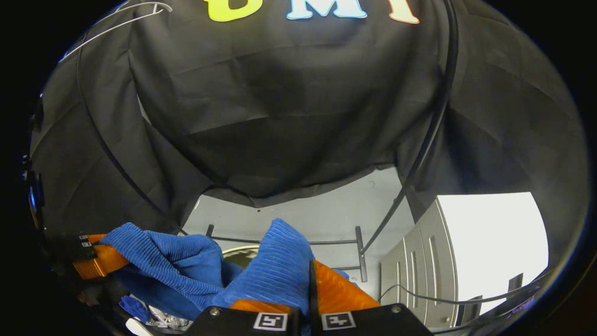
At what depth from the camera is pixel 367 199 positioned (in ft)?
3.857

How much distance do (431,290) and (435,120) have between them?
41.9cm

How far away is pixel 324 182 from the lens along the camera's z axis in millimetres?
1288

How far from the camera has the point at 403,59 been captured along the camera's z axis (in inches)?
25.98

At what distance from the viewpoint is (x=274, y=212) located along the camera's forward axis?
1235 millimetres

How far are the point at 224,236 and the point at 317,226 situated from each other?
0.638m

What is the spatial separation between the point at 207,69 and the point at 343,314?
0.971m

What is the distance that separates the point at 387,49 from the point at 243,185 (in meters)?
1.260

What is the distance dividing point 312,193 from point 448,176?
89.3 centimetres

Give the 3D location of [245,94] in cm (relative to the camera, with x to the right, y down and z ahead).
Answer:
(-25.1, -39.4, 80.7)

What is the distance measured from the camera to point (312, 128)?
96.2cm

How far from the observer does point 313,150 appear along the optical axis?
107.3 cm

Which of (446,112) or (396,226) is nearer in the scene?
(446,112)

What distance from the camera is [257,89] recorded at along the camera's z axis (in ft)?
2.608

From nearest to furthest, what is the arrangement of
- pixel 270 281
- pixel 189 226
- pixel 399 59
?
1. pixel 270 281
2. pixel 399 59
3. pixel 189 226

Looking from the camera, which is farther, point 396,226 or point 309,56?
point 396,226

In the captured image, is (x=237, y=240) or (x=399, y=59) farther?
(x=237, y=240)

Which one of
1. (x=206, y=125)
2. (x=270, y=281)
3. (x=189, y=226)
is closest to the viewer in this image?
(x=270, y=281)

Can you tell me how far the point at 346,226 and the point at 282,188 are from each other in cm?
52.2

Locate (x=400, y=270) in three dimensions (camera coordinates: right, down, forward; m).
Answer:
(0.343, 0.386, 0.478)

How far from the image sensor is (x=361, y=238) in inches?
38.18

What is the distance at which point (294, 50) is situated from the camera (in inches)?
25.98

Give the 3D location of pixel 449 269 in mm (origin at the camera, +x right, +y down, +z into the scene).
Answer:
(303, 226, 230)
